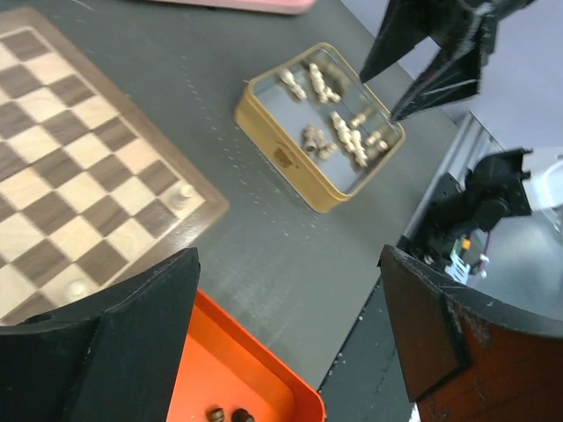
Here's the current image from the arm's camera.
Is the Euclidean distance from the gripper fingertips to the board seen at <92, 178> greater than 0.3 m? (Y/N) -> N.
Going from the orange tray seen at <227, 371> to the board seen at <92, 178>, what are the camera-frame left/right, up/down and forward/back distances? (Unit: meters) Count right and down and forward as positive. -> -0.12, -0.18, -0.02
